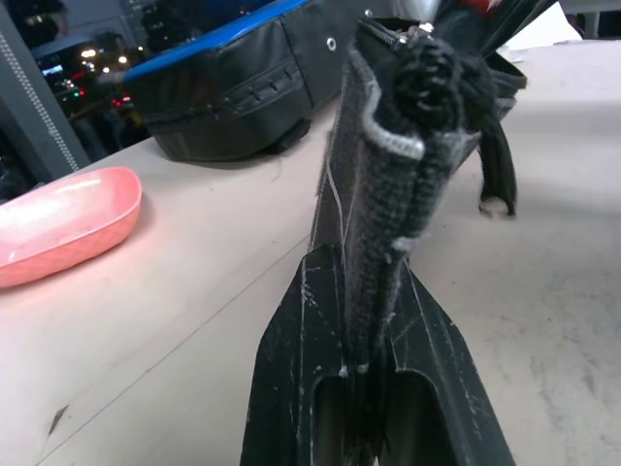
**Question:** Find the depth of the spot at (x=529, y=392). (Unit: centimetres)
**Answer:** Approximately 14.3 cm.

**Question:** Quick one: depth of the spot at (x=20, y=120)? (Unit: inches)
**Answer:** Approximately 25.2 in.

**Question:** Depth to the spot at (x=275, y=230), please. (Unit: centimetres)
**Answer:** Approximately 28.6 cm.

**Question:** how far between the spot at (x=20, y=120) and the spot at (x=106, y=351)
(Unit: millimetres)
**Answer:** Approximately 623 mm.

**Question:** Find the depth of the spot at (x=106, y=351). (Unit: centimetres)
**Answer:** Approximately 21.8 cm.

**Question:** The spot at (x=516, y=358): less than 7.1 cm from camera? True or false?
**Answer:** False.

